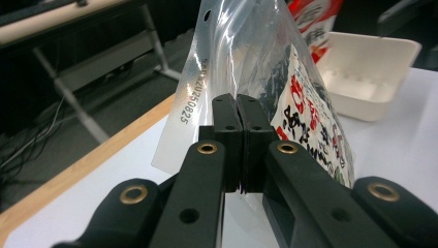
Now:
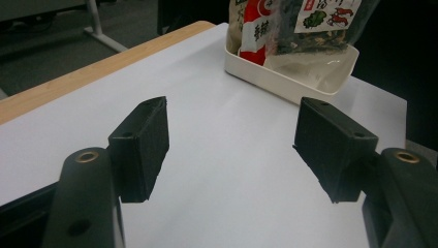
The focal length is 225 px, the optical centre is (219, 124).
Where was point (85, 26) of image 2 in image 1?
[155, 65]
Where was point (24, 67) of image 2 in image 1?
[115, 109]
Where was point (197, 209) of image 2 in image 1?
[244, 235]
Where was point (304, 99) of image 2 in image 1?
on the gripper
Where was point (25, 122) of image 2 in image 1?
[111, 164]
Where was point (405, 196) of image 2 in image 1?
on the gripper
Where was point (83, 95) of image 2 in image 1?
[148, 136]
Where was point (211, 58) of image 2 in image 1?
hidden
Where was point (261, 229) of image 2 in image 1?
out of view
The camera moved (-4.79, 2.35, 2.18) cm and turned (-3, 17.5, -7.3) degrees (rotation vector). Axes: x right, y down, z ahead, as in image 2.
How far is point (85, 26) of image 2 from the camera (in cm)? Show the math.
Match in image 1: (155, 65)
Lens distortion: small
With the camera's turn undone = (155, 65) rotated by (3, -17.5, 7.3) degrees = (80, 29)
Disparity in x = 80 - 85 = -5 px, too small to triangulate
Estimated depth ≈ 184.1 cm
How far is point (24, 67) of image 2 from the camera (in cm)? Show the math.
Match in image 1: (115, 109)
Lens distortion: small
With the camera's turn undone = (115, 109) rotated by (3, -17.5, 7.3) degrees = (18, 71)
Disparity in x = 18 - 24 = -6 px, too small to triangulate
Estimated depth ≈ 137.2 cm
